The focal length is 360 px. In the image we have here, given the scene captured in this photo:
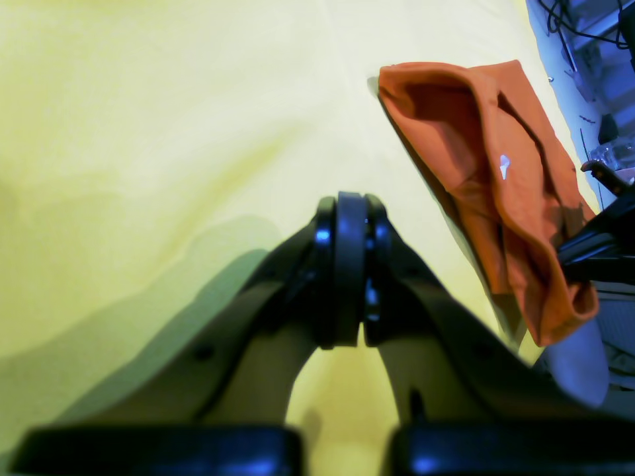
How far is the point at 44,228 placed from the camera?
0.351ft

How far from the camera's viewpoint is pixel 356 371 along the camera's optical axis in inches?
6.32

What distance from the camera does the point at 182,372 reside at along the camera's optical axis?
62 millimetres

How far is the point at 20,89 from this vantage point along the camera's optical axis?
4.41 inches

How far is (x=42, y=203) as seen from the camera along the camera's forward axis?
0.355 ft

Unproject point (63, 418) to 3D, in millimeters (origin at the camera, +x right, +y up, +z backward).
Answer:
(-66, -47, -98)

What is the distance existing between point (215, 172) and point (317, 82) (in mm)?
88

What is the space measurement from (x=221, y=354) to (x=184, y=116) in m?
0.11

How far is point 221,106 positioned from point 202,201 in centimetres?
4.5

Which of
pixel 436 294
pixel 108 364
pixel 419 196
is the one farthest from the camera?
pixel 419 196

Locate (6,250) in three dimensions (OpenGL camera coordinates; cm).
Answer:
(-8.2, -0.3, -10.1)

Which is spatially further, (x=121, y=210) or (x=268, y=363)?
(x=121, y=210)

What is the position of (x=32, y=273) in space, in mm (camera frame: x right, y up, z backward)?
(-77, -10, -103)

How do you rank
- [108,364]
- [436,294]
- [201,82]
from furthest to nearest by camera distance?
[201,82] > [108,364] > [436,294]

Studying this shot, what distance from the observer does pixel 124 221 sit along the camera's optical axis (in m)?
0.12

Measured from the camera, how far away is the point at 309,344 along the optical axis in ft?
0.35

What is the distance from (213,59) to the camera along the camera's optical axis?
0.515 ft

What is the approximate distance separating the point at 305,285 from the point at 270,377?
2.3 centimetres

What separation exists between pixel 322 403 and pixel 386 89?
0.19 metres

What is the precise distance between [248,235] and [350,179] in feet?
0.23

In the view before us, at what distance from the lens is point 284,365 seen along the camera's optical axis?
90 millimetres

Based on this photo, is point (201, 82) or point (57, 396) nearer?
point (57, 396)

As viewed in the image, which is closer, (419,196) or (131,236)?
(131,236)
